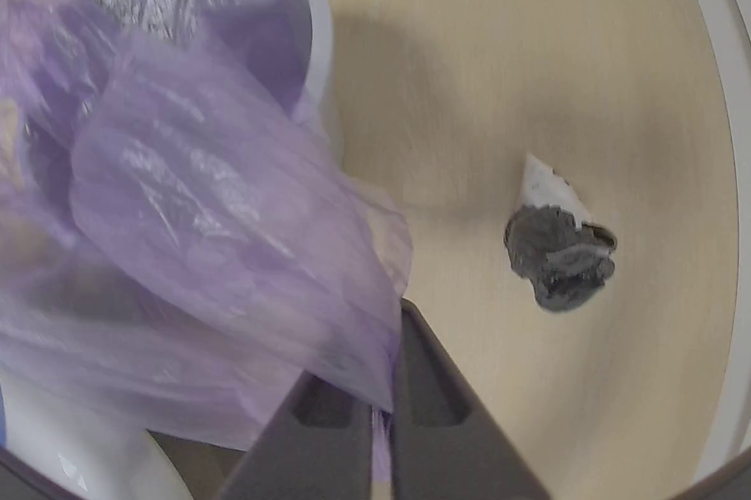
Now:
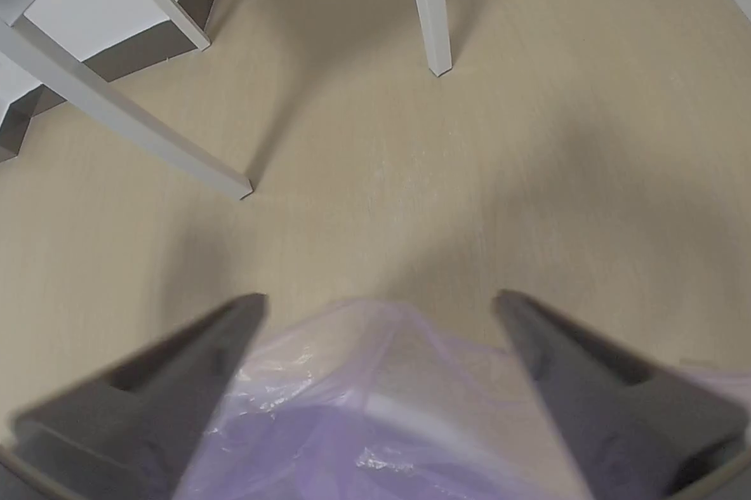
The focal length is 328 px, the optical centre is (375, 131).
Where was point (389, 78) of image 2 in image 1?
out of view
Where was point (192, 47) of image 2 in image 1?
out of view
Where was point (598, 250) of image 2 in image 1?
[470, 42]
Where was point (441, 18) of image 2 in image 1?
out of view
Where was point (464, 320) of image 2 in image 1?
[344, 65]
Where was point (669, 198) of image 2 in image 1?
[545, 28]
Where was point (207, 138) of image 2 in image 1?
out of view
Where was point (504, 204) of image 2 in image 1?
out of view
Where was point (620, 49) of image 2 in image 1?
out of view
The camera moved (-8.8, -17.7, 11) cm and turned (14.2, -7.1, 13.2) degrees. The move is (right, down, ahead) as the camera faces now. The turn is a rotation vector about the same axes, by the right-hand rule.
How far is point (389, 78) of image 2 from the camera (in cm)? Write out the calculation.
In image 1: out of view, so can't triangulate
Depth by eye ≈ 48.2 cm
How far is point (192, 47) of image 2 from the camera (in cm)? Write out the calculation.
In image 1: out of view, so can't triangulate
Depth by eye ≈ 63.9 cm
